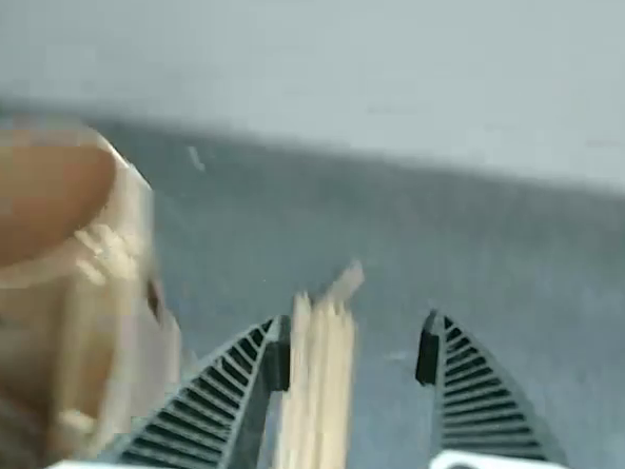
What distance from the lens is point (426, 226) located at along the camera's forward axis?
17.18 inches

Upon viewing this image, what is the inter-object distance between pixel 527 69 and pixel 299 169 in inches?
8.68

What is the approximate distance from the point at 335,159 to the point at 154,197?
178mm

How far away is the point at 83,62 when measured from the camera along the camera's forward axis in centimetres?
44.4

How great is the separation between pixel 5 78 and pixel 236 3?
0.26m

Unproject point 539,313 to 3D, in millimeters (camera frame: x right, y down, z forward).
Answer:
(184, 64, 382)

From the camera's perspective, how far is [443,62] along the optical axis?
38.4 centimetres

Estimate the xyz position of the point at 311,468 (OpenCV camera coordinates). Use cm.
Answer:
(-0.1, 14.4, 29.5)

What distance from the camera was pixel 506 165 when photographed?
1.490 ft

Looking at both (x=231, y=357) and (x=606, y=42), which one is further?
(x=606, y=42)

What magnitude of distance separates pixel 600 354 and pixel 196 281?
0.32 m

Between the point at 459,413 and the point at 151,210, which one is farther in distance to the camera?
the point at 151,210

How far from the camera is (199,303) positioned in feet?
1.21

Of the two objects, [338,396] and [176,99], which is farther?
[176,99]

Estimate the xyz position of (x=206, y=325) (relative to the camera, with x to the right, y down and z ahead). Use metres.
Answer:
(-0.079, 0.067, 0.357)

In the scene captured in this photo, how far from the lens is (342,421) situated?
12.41 inches

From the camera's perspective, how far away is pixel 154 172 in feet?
1.52

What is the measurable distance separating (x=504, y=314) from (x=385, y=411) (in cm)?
13.1

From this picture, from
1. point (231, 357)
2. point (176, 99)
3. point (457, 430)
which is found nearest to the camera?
point (457, 430)

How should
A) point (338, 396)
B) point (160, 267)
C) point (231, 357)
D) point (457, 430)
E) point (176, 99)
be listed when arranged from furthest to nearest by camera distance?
1. point (176, 99)
2. point (160, 267)
3. point (338, 396)
4. point (231, 357)
5. point (457, 430)

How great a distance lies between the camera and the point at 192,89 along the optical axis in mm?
446

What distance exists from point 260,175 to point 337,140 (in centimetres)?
8.3

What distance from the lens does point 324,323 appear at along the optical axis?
0.36 m
